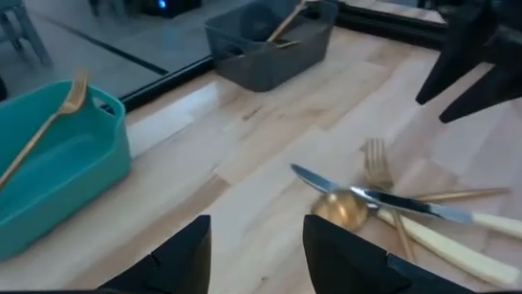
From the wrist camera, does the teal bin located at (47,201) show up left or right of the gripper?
Left.

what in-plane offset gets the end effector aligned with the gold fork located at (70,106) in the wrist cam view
Left 201 mm; up 7 mm.

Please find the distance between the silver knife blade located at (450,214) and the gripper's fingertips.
Around 271 mm.

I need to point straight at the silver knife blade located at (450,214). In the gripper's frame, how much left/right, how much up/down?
Right 199 mm; down 79 mm.

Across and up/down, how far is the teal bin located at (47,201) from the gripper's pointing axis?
Left 185 mm; down 68 mm.

